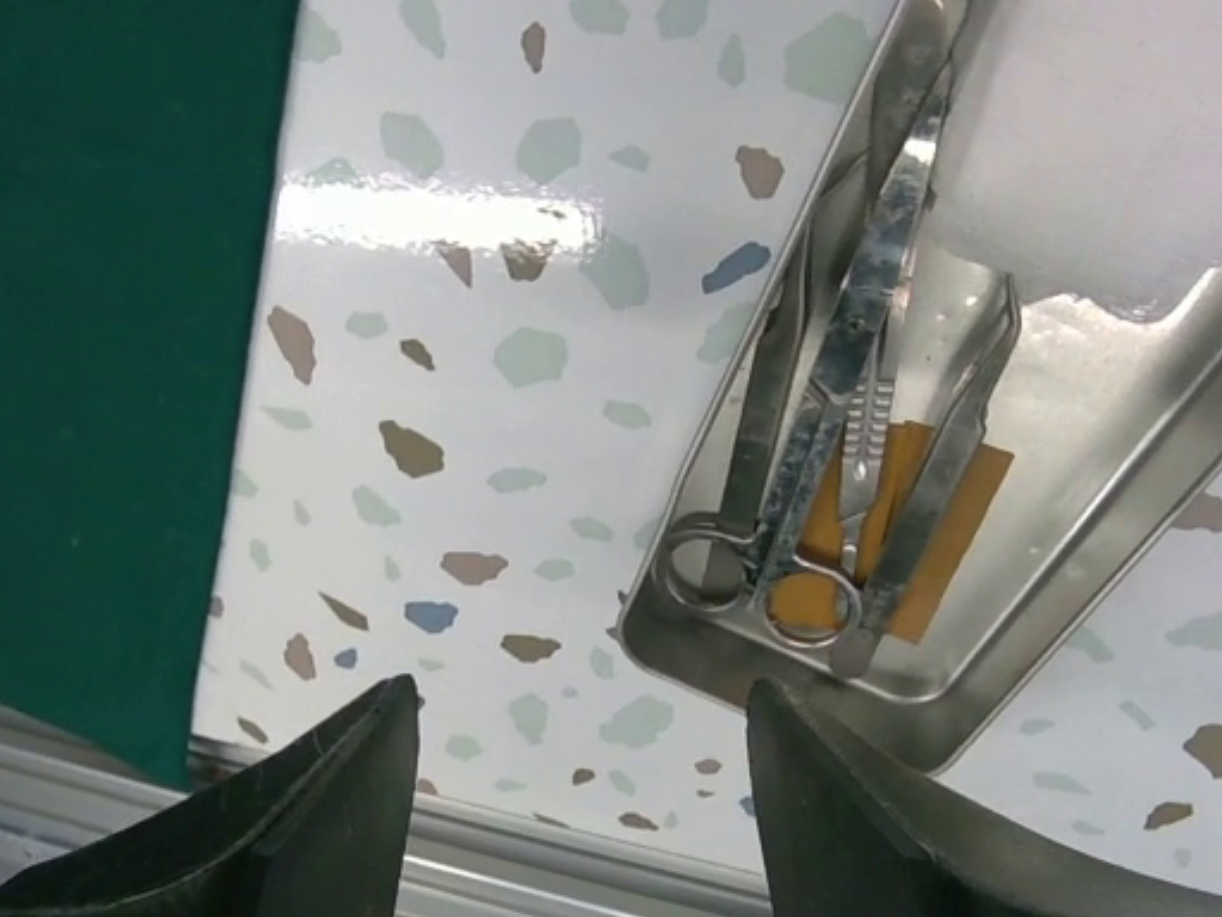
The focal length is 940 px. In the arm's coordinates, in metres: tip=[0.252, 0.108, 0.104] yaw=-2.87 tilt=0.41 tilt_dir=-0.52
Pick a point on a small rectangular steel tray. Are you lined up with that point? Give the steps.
Small rectangular steel tray: at (1120, 416)
Going straight down, the gripper lands at: (699, 452)
Error right in the image ≈ 0.087 m
Error up in the image ≈ 0.019 m
Image right, in the arm's axes = (cos(yaw), sin(yaw)) = (cos(-2.87), sin(-2.87)) = (-0.963, -0.268)
Image up, in the arm's axes = (-sin(yaw), cos(yaw)) = (0.268, -0.963)
Move = error right × image right + error up × image up = 0.087 × (-0.963, -0.268) + 0.019 × (0.268, -0.963) = (-0.079, -0.042) m
New position = tip + move = (0.252, 0.108) + (-0.079, -0.042) = (0.173, 0.066) m
Length of the move = √((-0.079)² + (-0.042)²) = 0.089 m
Lined up (within 0.02 m)? 0.089 ≥ 0.02, so no
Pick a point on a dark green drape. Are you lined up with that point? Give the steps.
Dark green drape: at (41, 177)
Going straight down, the gripper lands at: (699, 452)
Error right in the image ≈ -0.173 m
Error up in the image ≈ 0.052 m
Image right, in the arm's axes = (cos(yaw), sin(yaw)) = (cos(-2.87), sin(-2.87)) = (-0.963, -0.268)
Image up, in the arm's axes = (-sin(yaw), cos(yaw)) = (0.268, -0.963)
Move = error right × image right + error up × image up = -0.173 × (-0.963, -0.268) + 0.052 × (0.268, -0.963) = (0.181, -0.004) m
New position = tip + move = (0.252, 0.108) + (0.181, -0.004) = (0.433, 0.104) m
Length of the move = √(0.181² + (-0.004)²) = 0.181 m
Lined up (within 0.02 m)? 0.181 ≥ 0.02, so no
